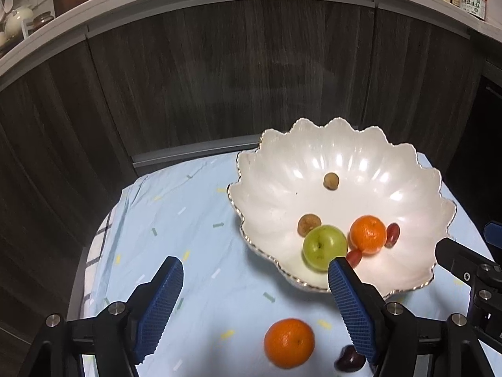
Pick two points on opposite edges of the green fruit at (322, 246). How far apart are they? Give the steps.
True size ≈ 4.7 cm
Opposite edges: (306, 261), (341, 231)
Apparent size = √((341 − 306)² + (261 − 231)²) = 46 px
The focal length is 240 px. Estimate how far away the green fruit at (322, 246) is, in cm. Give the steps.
Depth = focal length × true size ÷ apparent size = 240 × 4.7 ÷ 46 = 24.5 cm
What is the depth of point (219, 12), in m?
0.341
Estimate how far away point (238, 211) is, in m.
0.253
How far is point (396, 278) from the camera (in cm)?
22.0
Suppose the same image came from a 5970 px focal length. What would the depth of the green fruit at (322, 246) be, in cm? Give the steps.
Depth = focal length × true size ÷ apparent size = 5970 × 4.7 ÷ 46 = 610.0 cm
